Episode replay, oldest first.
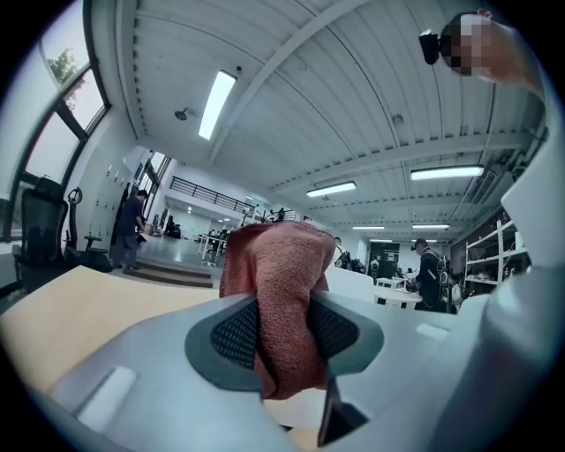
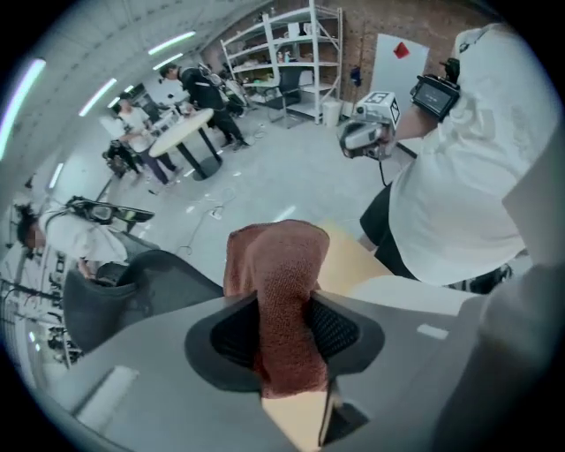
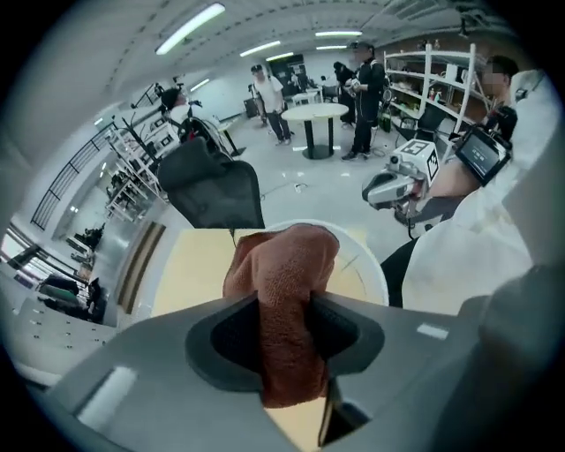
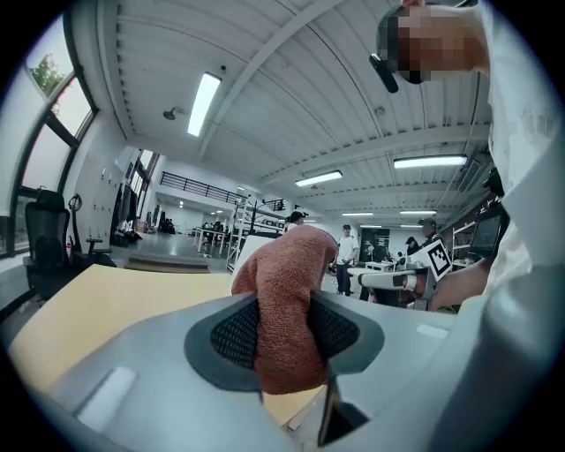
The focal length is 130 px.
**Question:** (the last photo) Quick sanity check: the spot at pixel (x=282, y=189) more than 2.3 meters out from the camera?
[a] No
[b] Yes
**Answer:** b

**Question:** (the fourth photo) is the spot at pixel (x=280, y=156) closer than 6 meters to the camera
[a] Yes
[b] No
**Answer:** a

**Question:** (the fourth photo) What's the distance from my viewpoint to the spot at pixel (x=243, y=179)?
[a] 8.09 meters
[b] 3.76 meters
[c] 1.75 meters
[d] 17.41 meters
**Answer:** b

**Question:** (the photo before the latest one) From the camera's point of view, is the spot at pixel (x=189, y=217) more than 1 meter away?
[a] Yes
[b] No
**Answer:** b

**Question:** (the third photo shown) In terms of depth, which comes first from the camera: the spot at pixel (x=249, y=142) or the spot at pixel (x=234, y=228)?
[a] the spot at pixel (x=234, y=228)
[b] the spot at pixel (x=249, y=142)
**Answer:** a

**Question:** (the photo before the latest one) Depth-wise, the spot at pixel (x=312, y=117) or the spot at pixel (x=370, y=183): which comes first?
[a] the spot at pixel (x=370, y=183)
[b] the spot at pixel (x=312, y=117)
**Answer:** a

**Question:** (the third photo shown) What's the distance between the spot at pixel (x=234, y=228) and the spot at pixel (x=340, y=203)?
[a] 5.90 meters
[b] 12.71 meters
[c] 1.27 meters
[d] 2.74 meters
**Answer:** c

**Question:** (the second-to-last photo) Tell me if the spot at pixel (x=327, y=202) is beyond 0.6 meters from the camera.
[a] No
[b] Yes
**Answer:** b

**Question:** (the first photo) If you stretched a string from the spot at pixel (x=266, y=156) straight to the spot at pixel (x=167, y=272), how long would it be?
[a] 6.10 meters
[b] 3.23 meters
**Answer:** b

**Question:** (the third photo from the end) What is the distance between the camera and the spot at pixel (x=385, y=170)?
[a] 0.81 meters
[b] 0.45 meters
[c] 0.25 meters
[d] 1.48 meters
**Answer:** d

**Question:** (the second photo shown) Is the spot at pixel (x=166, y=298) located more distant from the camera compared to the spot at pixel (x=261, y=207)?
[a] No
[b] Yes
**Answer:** a

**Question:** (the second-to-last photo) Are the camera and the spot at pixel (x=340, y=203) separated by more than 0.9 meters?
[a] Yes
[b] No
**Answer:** a

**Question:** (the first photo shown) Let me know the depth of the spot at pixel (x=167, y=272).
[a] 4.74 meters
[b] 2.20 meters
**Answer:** b

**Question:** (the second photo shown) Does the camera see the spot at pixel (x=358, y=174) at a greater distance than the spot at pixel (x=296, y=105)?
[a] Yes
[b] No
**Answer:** b

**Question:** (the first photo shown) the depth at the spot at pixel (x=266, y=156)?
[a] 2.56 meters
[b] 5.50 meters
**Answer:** a

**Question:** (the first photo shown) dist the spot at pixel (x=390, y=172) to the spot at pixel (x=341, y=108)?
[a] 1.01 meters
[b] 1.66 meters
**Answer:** b

